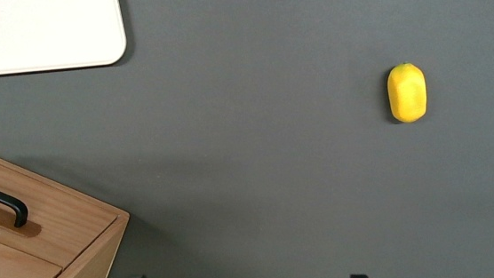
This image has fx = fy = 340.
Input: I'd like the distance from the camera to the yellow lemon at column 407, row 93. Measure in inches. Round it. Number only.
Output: 18
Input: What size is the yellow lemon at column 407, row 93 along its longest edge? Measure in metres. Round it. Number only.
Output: 0.08
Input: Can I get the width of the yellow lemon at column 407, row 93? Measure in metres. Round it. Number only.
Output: 0.05
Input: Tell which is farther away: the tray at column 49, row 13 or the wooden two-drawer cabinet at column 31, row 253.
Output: tray
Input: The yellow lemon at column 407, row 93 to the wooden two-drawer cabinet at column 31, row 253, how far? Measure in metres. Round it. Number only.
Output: 0.51
